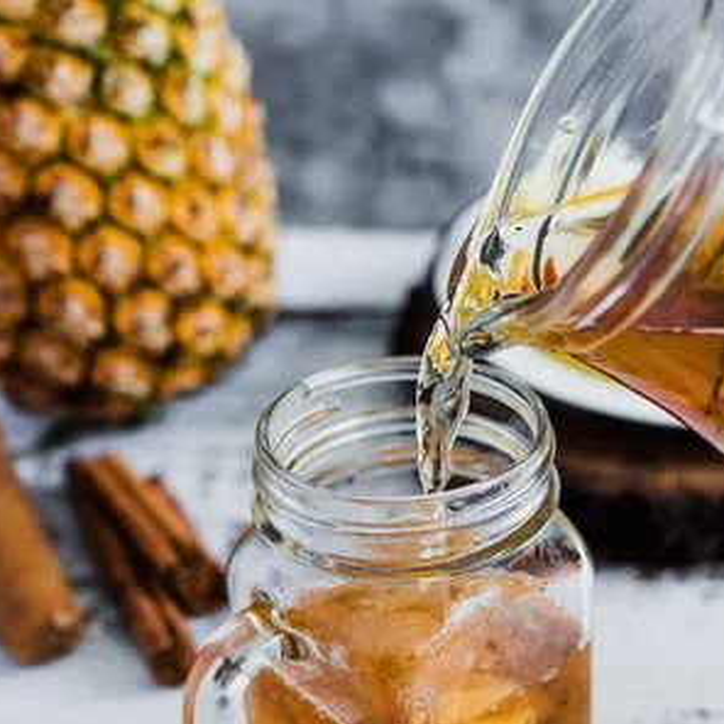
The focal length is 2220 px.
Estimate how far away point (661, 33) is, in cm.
49.4
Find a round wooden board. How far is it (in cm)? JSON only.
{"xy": [649, 485], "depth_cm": 66.2}
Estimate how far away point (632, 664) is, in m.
0.65
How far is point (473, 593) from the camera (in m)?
0.53
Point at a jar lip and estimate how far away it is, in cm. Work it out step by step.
Pixel: (395, 507)
Opposite edges: (255, 456), (554, 456)
Apparent size = 554 − 255 = 299 px
True size ≈ 6.9 cm
Distance = focal length × true size / apparent size = 2220 × 6.9 / 299 = 51.2 cm
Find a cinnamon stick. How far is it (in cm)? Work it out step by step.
Pixel: (133, 585)
Opposite edges: (69, 463), (182, 683)
Apparent size = √((182 − 69)² + (683 − 463)²) = 247 px
True size ≈ 7.2 cm
Distance = focal length × true size / apparent size = 2220 × 7.2 / 247 = 64.7 cm
